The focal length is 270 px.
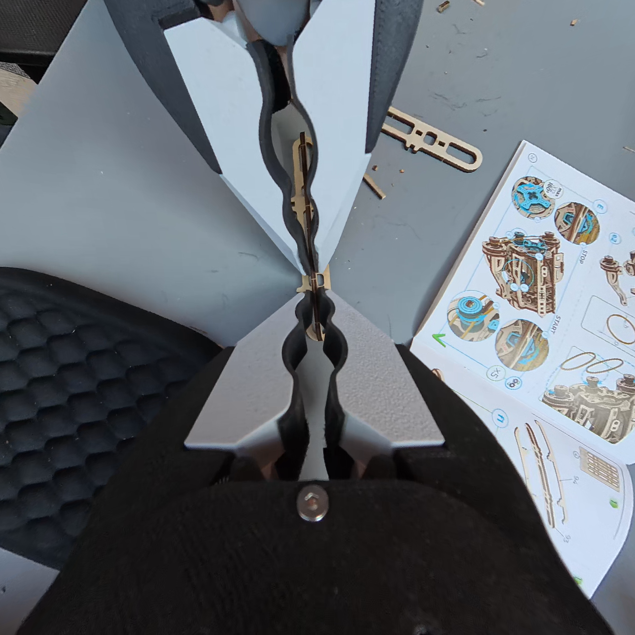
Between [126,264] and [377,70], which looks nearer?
[377,70]

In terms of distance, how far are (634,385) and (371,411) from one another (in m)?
0.18

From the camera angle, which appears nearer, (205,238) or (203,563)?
(203,563)

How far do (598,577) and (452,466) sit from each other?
173 mm

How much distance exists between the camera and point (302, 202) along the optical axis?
0.544 feet

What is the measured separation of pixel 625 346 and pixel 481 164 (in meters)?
0.14

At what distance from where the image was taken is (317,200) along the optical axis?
11.3cm

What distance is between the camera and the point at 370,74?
0.09m

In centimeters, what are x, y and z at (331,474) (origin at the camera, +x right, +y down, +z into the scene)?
(0.8, 8.8, 14.9)

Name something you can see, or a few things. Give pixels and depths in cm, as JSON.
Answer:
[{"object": "loose slotted strip", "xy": [433, 141], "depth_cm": 17.7}, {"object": "small stick", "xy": [374, 185], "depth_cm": 16.8}]

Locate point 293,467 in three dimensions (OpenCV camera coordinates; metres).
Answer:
(-0.013, 0.084, 0.149)

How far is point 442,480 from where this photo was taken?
5.7 centimetres

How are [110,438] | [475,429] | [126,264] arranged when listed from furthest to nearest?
[126,264] → [110,438] → [475,429]

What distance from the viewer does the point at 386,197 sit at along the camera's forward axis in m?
0.17

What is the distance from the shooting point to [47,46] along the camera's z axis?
11.29 inches

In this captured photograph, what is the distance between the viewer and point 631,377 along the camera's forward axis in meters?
0.15

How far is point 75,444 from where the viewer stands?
0.13 metres

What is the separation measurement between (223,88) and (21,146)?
0.18 meters
